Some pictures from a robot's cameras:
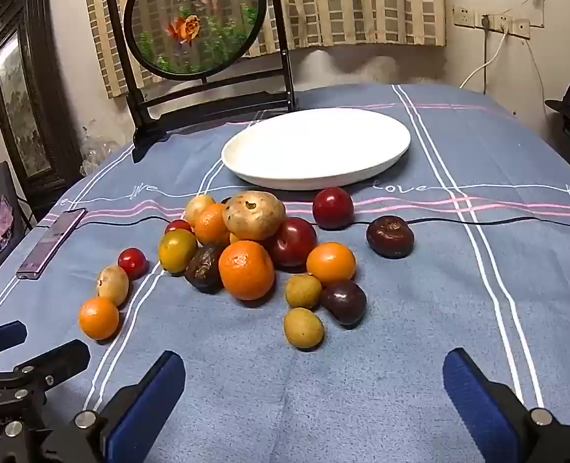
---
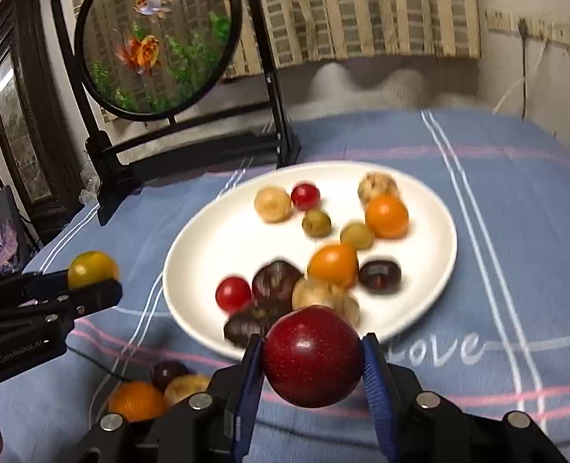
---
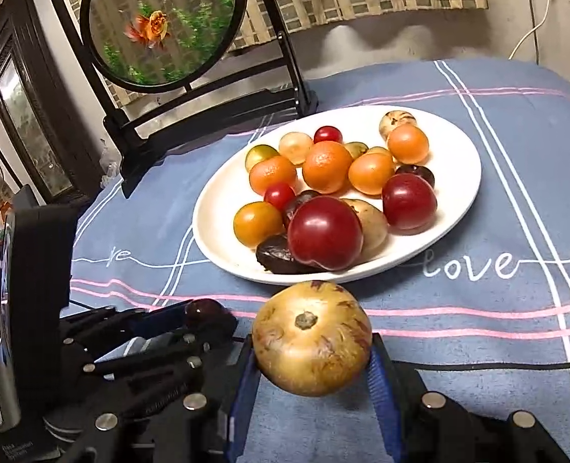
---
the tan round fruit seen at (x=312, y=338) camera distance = 10.3 centimeters.
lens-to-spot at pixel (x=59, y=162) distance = 127.4 centimeters.
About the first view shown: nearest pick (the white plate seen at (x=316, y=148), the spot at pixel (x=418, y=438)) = The spot at pixel (x=418, y=438).
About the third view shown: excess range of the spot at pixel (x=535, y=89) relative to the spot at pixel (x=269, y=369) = 18.3 centimeters.
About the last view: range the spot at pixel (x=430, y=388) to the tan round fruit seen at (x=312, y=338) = 8.2 centimeters.
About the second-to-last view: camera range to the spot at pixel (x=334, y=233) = 29.5 centimeters.
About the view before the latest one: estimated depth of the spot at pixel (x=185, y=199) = 44.8 centimeters.
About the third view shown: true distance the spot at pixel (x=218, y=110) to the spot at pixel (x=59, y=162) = 134.9 centimeters.
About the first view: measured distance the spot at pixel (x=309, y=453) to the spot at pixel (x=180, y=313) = 15.5 centimeters.
